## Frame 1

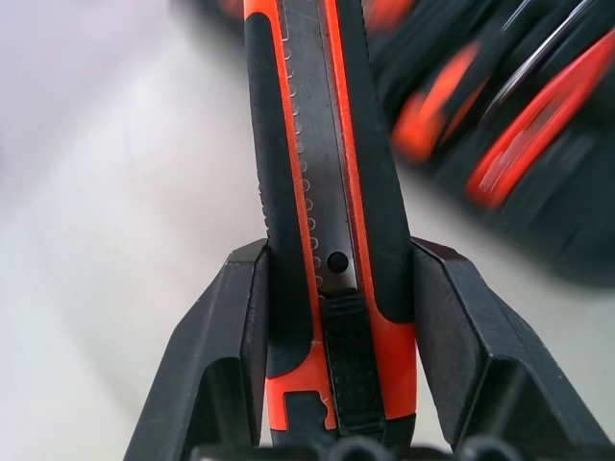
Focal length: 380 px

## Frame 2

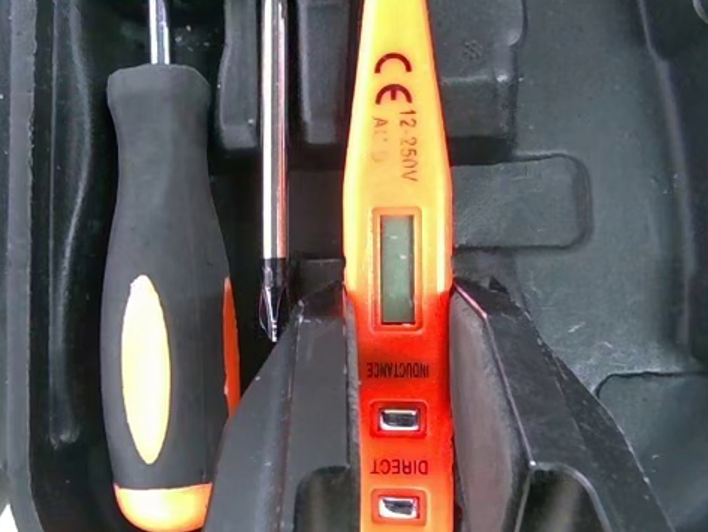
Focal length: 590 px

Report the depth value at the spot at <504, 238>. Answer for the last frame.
About 120 mm.
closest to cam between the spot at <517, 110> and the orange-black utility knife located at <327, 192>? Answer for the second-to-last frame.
Looks like the orange-black utility knife located at <327, 192>.
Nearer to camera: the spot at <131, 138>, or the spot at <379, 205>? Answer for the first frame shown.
The spot at <379, 205>, by the look of it.
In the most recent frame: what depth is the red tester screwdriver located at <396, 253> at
92 mm.
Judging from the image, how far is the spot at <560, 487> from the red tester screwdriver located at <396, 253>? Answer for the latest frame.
About 44 mm apart.
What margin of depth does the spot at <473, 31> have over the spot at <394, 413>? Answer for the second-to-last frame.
About 93 mm.
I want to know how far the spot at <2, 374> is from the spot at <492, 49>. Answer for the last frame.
approx 101 mm
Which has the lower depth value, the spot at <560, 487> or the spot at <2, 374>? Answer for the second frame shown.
The spot at <560, 487> is nearer the lens.
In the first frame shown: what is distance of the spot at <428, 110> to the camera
Around 165 mm.
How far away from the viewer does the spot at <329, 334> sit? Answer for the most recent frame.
Somewhere near 78 mm.
